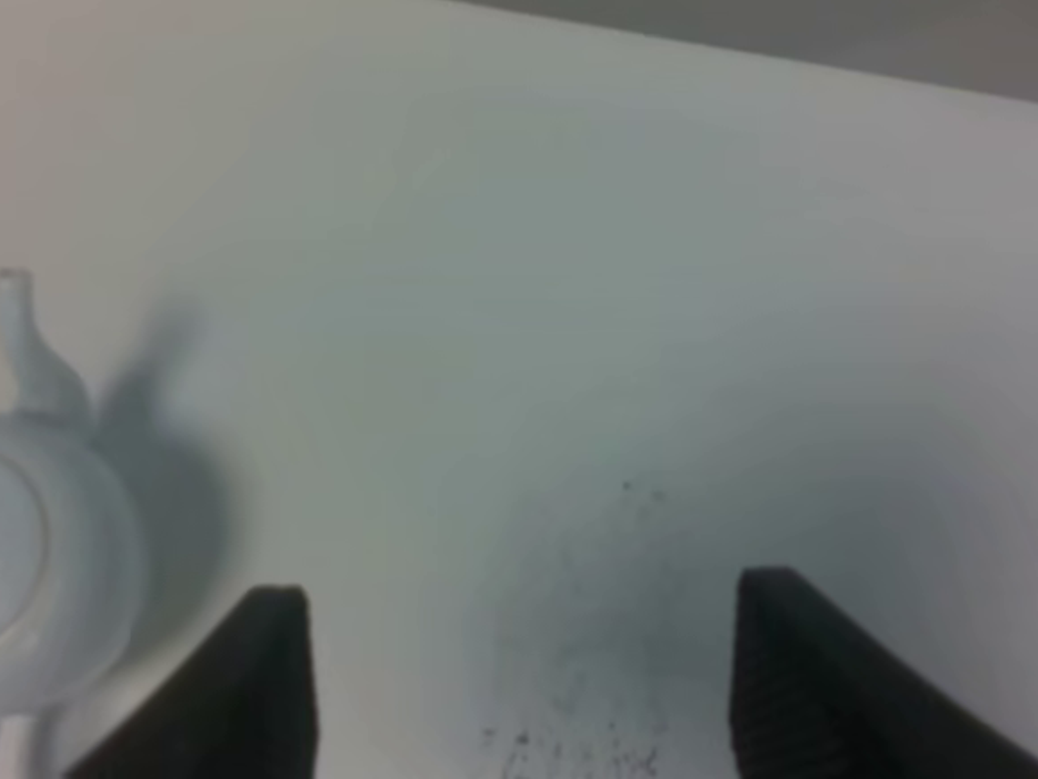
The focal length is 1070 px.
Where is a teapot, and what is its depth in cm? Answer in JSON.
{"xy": [22, 542], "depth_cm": 23.1}
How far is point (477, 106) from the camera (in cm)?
34.6
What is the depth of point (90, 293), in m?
0.324
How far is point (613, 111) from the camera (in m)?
0.346
